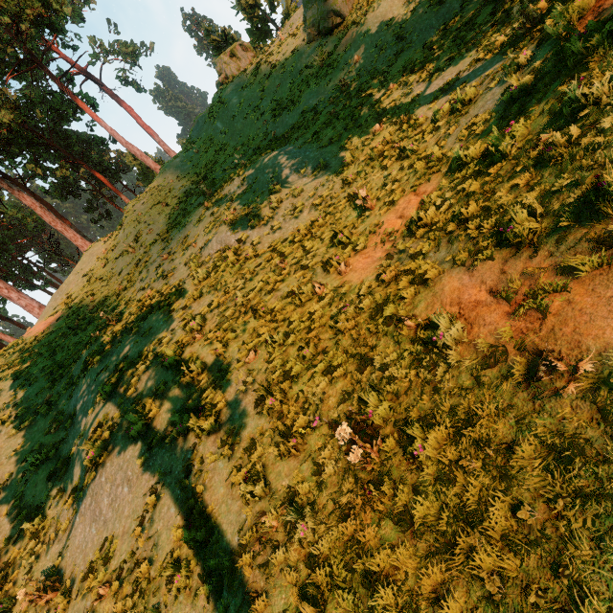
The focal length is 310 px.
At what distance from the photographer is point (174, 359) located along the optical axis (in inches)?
344

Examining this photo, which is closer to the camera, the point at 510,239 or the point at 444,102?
the point at 510,239

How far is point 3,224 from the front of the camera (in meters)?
50.1

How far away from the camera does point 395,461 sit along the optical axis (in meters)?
3.90

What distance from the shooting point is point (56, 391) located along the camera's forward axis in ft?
41.8

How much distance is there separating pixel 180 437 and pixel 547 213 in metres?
7.91

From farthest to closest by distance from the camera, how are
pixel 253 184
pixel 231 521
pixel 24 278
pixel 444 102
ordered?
pixel 24 278 → pixel 253 184 → pixel 444 102 → pixel 231 521

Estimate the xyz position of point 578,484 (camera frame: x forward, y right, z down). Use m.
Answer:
(2.39, 2.11, 1.38)

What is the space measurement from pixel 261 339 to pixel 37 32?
4675cm

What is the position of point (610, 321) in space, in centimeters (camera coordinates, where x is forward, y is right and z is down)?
(279, 277, 14)

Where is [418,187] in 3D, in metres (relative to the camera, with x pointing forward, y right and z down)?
(8.28, 3.01, -3.22)

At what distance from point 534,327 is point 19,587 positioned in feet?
41.0

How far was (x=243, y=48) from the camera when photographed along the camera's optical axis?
2764cm

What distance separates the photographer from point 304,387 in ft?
19.5

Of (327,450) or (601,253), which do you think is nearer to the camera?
(601,253)

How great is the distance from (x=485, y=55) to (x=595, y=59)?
22.7ft

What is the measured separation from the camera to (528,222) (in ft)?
13.7

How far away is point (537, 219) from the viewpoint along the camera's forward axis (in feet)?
13.8

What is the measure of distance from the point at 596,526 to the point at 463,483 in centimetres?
106

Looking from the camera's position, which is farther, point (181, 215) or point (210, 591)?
point (181, 215)

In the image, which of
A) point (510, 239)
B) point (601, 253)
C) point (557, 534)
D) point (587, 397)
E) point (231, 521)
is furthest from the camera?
point (231, 521)

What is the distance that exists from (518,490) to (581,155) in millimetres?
4264

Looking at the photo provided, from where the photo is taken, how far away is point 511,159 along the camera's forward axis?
5570 millimetres
